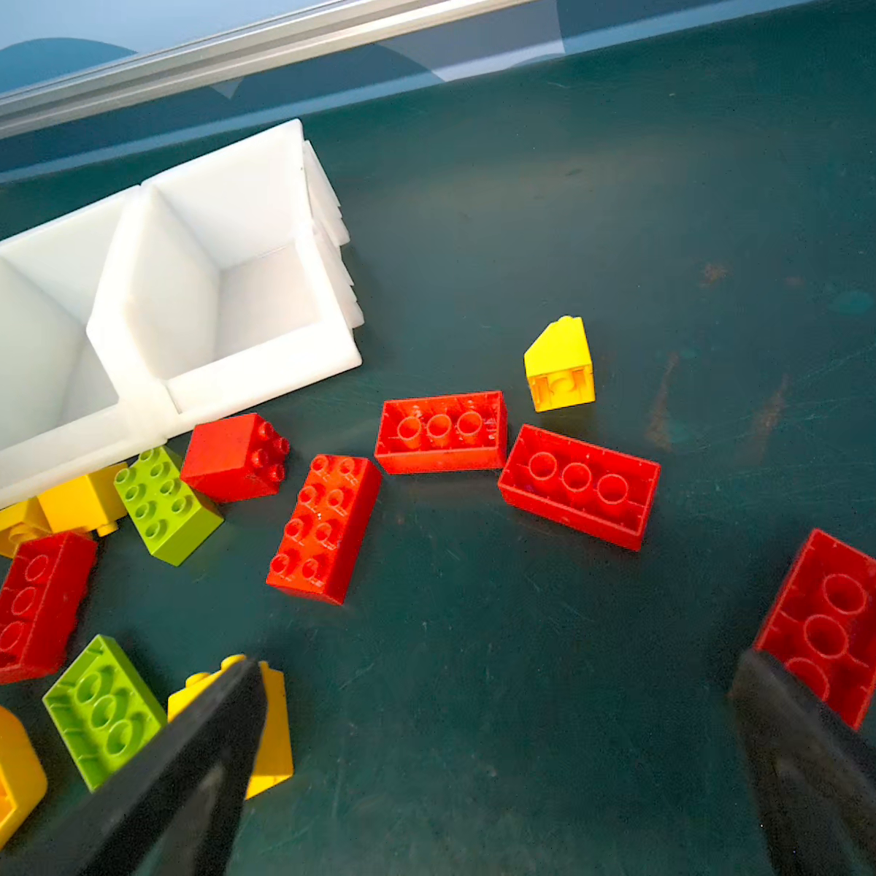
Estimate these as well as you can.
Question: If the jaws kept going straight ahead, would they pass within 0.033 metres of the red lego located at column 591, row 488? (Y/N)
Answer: N

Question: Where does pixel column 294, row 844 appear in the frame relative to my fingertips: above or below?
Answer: below

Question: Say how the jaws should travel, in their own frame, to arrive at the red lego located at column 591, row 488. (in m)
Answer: right: 0.051 metres, down: 0.039 metres, forward: 0.115 metres

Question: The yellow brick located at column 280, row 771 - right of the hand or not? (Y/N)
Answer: N

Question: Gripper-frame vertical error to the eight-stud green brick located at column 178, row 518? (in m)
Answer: down: 0.081 metres

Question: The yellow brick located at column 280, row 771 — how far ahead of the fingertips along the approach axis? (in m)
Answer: approximately 0.052 metres

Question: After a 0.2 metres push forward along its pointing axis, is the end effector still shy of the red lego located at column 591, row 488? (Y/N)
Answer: N

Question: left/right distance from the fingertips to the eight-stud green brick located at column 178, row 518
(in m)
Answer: left: 0.158 metres

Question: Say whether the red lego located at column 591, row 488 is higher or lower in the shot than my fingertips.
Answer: higher

